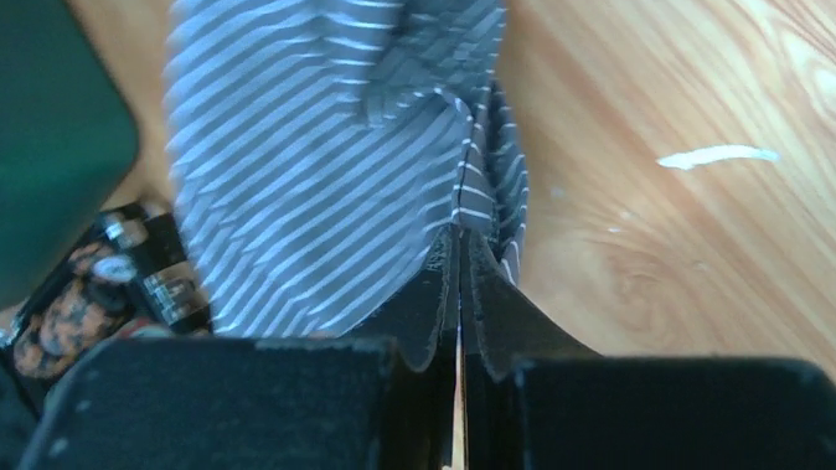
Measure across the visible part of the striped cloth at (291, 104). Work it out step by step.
Real size ≈ 11.2 cm
Edges: (169, 116), (498, 85)
Size in pixels = √((498 − 169)² + (116 − 85)²) = 330 px
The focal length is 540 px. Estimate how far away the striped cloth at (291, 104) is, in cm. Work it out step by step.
Depth = focal length × real size / size in pixels = 540 × 11.2 / 330 = 18.3 cm
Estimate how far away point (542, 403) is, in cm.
3.3
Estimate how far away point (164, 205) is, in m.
0.32
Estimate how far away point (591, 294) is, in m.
0.20
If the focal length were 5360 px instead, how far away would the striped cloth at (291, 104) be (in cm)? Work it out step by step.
Depth = focal length × real size / size in pixels = 5360 × 11.2 / 330 = 181.9 cm
